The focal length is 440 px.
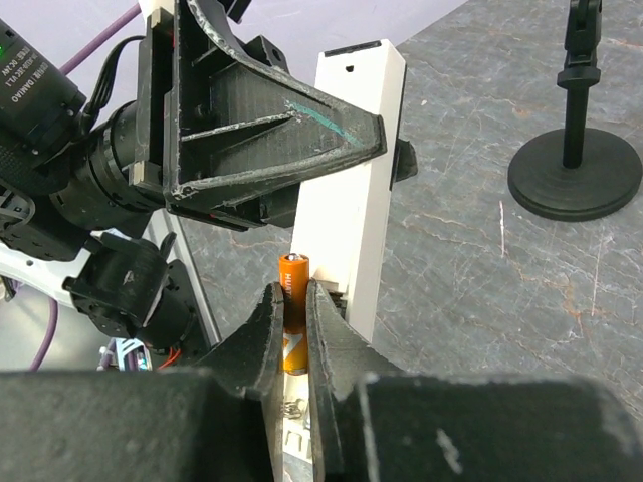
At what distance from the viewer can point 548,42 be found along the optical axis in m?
0.579

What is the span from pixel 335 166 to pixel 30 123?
162 millimetres

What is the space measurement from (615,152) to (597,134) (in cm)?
3.0

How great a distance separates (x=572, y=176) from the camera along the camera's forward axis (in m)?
0.432

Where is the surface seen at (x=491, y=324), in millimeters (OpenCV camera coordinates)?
(151, 75, 393)

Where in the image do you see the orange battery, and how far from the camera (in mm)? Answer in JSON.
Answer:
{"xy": [293, 310], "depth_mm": 143}

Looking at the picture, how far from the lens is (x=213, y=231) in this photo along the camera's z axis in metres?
0.588

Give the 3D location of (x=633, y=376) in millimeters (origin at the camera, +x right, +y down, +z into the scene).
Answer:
(235, 102, 336)

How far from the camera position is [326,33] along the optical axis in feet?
2.215

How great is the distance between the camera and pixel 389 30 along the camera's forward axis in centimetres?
71.6

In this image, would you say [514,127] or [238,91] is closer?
[238,91]

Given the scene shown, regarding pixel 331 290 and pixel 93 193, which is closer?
pixel 331 290

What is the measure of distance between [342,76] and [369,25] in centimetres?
60.6

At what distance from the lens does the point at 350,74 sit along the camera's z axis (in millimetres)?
162

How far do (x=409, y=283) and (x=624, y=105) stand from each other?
1.006ft

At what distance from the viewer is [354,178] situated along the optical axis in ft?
0.505

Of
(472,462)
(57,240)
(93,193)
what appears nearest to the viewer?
(472,462)

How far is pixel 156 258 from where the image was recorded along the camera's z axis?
42.2 cm
